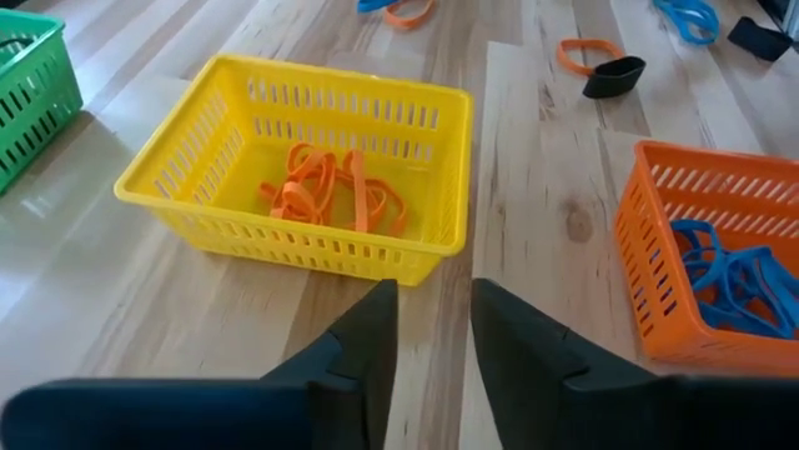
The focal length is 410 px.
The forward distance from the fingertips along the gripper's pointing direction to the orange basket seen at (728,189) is 0.129 metres.
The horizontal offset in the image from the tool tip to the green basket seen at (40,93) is 0.227 metres left.
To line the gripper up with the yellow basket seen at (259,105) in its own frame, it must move 0.041 metres up.
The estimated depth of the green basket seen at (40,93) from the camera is 0.239 metres.
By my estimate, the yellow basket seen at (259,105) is 0.250 metres from the camera.
